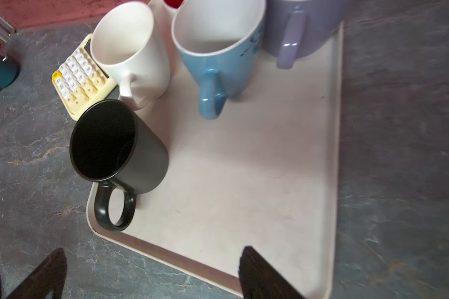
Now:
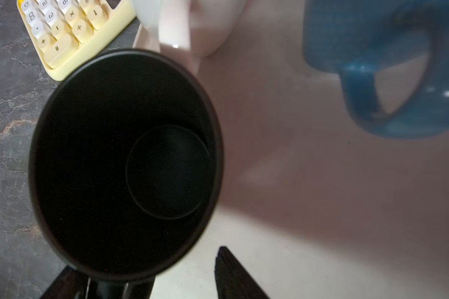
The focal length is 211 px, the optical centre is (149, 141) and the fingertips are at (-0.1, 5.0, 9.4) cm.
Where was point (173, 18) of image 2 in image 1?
[125, 85]
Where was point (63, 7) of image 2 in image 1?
[79, 79]
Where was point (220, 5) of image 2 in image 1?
[149, 76]
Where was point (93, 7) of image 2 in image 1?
[96, 78]
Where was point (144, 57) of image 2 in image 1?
[114, 102]
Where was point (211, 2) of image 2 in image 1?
[144, 75]
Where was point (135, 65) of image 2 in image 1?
[111, 105]
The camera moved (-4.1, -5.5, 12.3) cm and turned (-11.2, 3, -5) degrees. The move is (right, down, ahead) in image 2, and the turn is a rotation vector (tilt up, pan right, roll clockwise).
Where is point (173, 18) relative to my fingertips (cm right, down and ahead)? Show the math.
Same point in image 1: (125, 85)
Lens distortion: small
Without the rotation = (125, 85) rotated by (11.2, -3, 5) degrees = (119, 35)
Parallax in x = 119 − 173 = -54 px
Pixels from centre = 119 − 149 = -30 px
Depth = (focal length × move right − pixels from centre × move ahead) ÷ parallax = (211 × (-4.1) − (-30) × 12.3) ÷ (-54) = (-865.1 − (-369)) ÷ (-54) = -496.1 ÷ (-54) = 9.2 cm
Right of the camera ≈ 1.0 cm
Down from the camera ≈ -5.1 cm
From the fingertips = (right, down, depth) − fingertips = (1.0, -5.1, 9.2) − (-0.1, 5.0, 9.4) = (1.1, -10.1, -0.2) cm
Between the fingers? no
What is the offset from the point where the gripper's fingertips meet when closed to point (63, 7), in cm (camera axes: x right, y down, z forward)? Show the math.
Same point in image 1: (79, 79)
Lens distortion: small
Without the rotation = (79, 79) rotated by (11.2, -3, 5) degrees = (68, 22)
Parallax in y = 22 − 7 = 15 px
Pixels from centre = 22 − 141 = -119 px
Depth = (focal length × move down − pixels from centre × move ahead) ÷ parallax = (211 × (-5.5) − (-119) × 12.3) ÷ 15 = (-1160.5 − (-1463.7)) ÷ 15 = 303.2 ÷ 15 = 20.2 cm
Right of the camera ≈ -8.3 cm
Down from the camera ≈ -12.1 cm
From the fingertips = (right, down, depth) − fingertips = (-8.3, -12.1, 20.2) − (-0.1, 5.0, 9.4) = (-8.2, -17.1, 10.8) cm
Between the fingers? no
